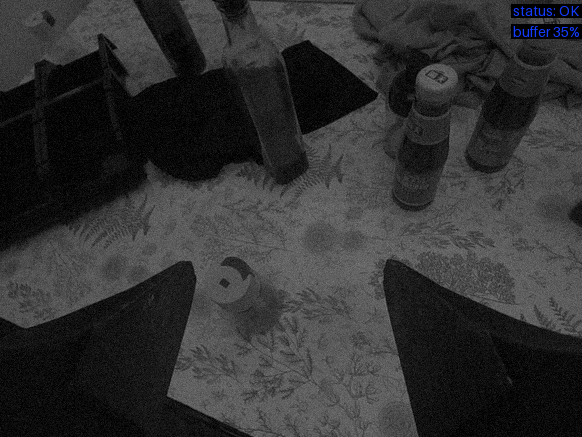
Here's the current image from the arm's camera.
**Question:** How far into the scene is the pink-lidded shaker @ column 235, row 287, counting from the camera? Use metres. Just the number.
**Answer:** 0.332

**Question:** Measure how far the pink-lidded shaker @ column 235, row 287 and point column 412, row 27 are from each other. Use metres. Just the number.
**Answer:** 0.423

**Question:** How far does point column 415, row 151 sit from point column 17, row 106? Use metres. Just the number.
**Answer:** 0.739

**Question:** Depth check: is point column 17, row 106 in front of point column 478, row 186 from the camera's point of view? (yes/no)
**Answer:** No.

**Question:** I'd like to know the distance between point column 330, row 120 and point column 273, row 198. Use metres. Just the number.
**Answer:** 0.153

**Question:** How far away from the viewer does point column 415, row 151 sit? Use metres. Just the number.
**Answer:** 0.355

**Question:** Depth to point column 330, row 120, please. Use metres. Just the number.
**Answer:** 0.538

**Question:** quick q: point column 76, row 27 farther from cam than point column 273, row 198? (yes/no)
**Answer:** Yes.

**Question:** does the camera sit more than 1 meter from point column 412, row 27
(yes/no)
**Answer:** No.

